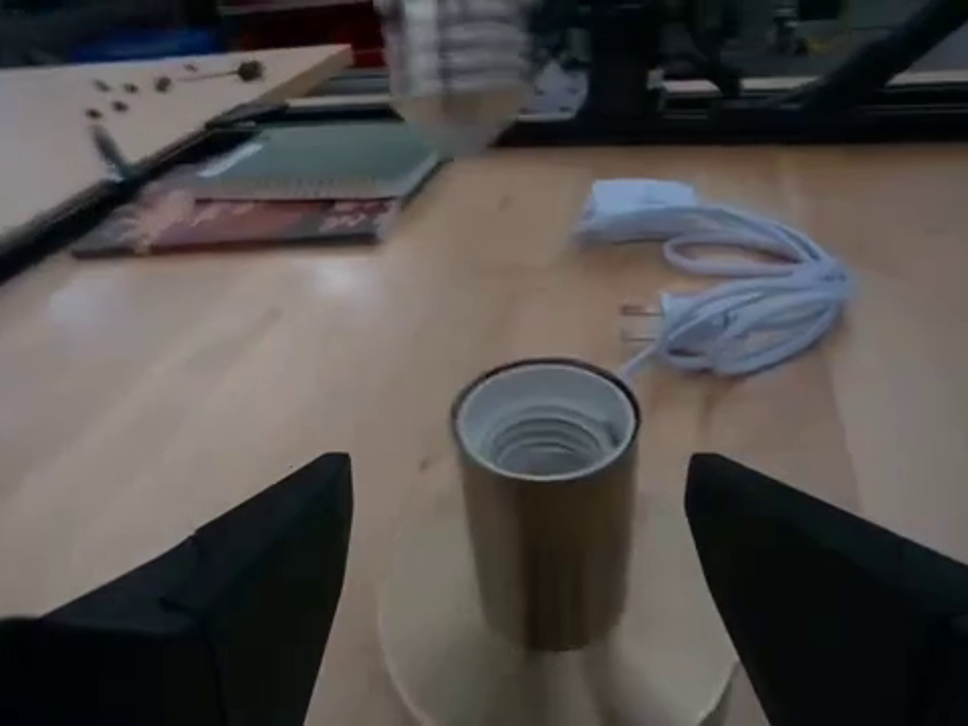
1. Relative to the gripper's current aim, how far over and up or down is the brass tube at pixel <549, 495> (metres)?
right by 0.009m, down by 0.017m
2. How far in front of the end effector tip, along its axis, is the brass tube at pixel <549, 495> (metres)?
0.024m
